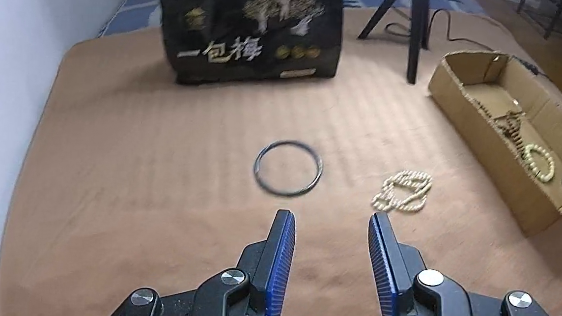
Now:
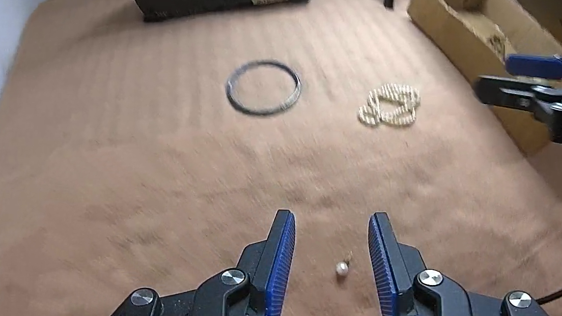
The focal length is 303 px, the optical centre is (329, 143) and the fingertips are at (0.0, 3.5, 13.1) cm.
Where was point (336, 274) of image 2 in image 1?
out of view
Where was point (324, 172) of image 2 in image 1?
[337, 253]
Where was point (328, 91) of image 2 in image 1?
[346, 175]
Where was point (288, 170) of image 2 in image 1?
[304, 250]
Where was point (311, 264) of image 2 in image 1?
out of view
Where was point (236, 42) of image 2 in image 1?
[264, 117]
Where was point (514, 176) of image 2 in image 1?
[513, 257]
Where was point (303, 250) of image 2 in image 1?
out of view
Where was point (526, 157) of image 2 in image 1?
[527, 237]
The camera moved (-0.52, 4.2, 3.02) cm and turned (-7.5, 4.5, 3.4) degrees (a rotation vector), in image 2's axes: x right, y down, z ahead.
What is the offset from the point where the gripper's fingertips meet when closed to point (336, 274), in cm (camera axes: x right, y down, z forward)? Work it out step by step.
Match in image 1: out of view, so can't triangulate
Estimated depth: about 20.3 cm
Right of the camera: about 0.5 cm
Down from the camera: about 9.4 cm
Offset = (right, down, depth) - fingertips = (0.5, 9.4, 20.3) - (0.0, 3.5, 13.1) = (0.5, 5.9, 7.2) cm
If I closed now, would that point be between the fingertips? no
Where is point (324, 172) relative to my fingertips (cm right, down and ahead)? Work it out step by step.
Match in image 1: (337, 253)
Lens distortion: too large to triangulate
Estimated depth: about 24.5 cm
Right of the camera = (x - centre x) * depth / focal length = (324 - 329) * 24.5 / 303 = -0.4 cm
Down from the camera = (y - centre y) * depth / focal length = (172 - 143) * 24.5 / 303 = 2.3 cm
Offset = (right, down, depth) - fingertips = (-0.4, 2.3, 24.5) - (0.0, 3.5, 13.1) = (-0.4, -1.2, 11.4) cm
If I closed now, would that point be between the fingertips? no
